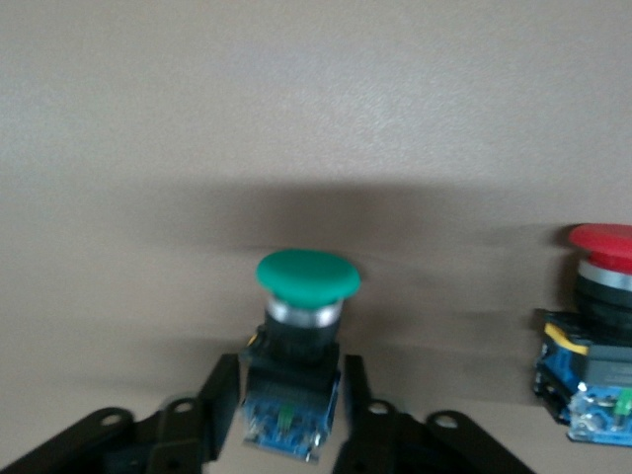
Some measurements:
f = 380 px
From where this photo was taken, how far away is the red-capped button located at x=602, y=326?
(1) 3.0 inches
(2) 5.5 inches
(2) 5.5 inches
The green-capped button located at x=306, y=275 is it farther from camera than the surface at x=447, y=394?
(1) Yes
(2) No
(2) No
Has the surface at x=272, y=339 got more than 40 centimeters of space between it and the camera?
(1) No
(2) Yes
(1) No
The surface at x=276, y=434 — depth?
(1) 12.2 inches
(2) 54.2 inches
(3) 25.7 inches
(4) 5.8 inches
(4) 5.8 inches
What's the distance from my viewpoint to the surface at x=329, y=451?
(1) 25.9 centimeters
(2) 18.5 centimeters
(2) 18.5 centimeters
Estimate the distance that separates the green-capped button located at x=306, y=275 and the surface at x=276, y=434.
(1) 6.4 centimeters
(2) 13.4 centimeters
(1) 6.4 centimeters
